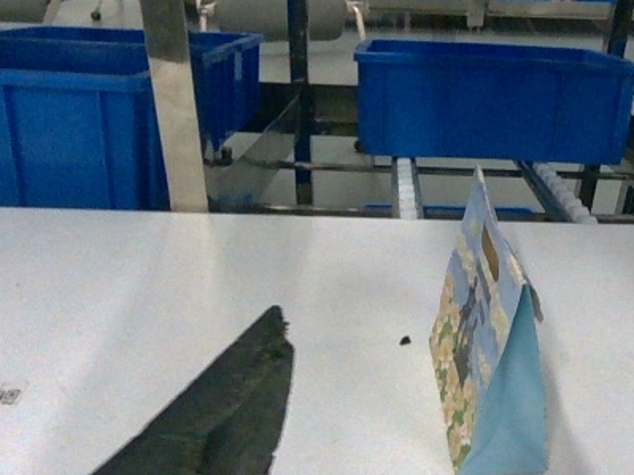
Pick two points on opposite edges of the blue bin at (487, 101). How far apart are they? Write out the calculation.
True size ≈ 44.0 cm
Endpoints: (358, 96), (629, 107)
Apparent size = √((629 − 358)² + (107 − 96)²) = 271 px
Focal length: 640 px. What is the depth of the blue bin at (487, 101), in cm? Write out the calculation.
Depth = focal length × true size / apparent size = 640 × 44.0 / 271 = 103.9 cm
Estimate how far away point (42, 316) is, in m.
0.50
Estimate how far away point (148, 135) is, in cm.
69.9
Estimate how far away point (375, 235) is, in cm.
61.4
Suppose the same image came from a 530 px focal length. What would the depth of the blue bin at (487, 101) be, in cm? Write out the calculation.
Depth = focal length × true size / apparent size = 530 × 44.0 / 271 = 86.1 cm
